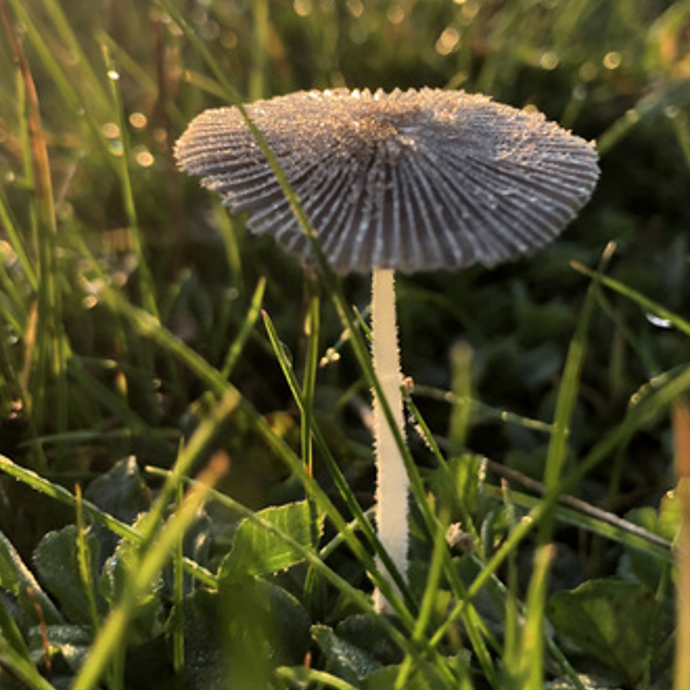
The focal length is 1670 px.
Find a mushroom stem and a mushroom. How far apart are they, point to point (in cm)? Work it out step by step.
Mushroom stem: at (389, 429), depth ≈ 11.1 cm
Mushroom: at (394, 210), depth ≈ 10.4 cm
Gap across the image ≈ 1.4 cm
Depth gap = 11.1 - 10.4 = 0.7 cm
Total distance = √(gap across the image² + depth gap²) = √(1.4² + 0.7²) = 1.6 cm
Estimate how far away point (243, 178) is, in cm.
10.8
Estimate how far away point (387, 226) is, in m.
0.103
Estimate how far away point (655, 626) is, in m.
0.119
